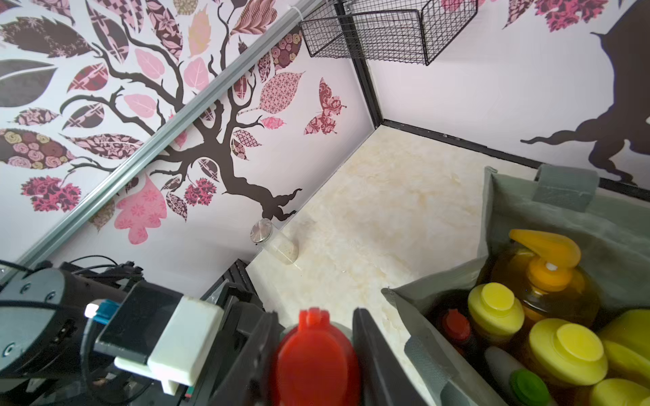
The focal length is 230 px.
40 centimeters — is the small red-capped bottle seen at (456, 324) closer than that to the camera? Answer: Yes
Who's farther from the camera here, the red cap seen at (314, 362) or the orange pump bottle seen at (543, 271)? Answer: The orange pump bottle
the depth at the green-capped bottle seen at (527, 386), in cm? Round it. Answer: 23 centimeters
What's the spatial distance between the orange pump bottle seen at (543, 271) and the red cap seen at (314, 362), in cm? Round it. Answer: 32 centimeters
How far away from the viewer does pixel (581, 241) sit, in cm? Round it. Answer: 25 centimeters
So how far away from us is pixel (485, 89) in this picture, in cm? Round it. Answer: 54 centimeters
What's the length of the vector from the small red-capped bottle seen at (456, 324) to the green-capped bottle seen at (527, 386), in cm? Round it. Answer: 7 centimeters
